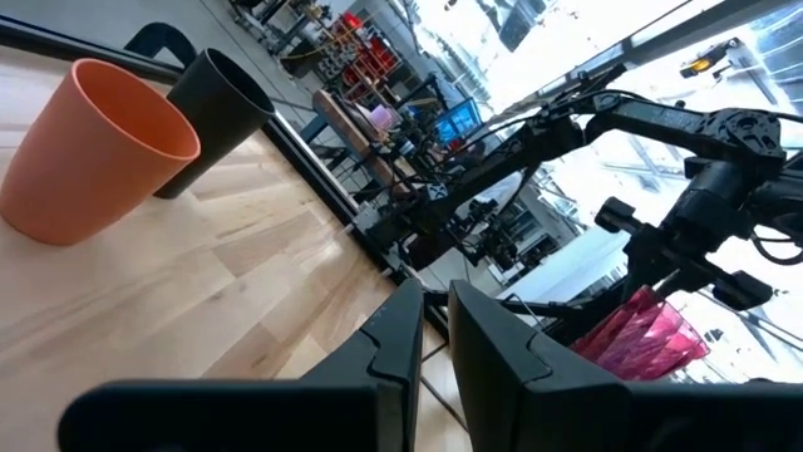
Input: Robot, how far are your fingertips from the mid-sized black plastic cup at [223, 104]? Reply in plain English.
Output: Around 30.1 centimeters, I'd say.
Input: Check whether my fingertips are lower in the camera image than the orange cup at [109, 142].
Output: Yes.
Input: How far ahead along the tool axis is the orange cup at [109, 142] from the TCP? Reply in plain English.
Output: The orange cup at [109, 142] is 12.2 centimeters ahead.
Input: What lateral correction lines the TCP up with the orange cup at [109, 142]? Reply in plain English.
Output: From here, 16.9 centimeters to the left.
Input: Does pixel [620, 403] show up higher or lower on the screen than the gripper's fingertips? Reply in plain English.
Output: In the picture, pixel [620, 403] appears lower than the gripper's fingertips.
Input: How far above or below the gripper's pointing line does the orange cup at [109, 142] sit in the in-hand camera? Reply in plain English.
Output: That's 2.6 centimeters up, gripper frame.
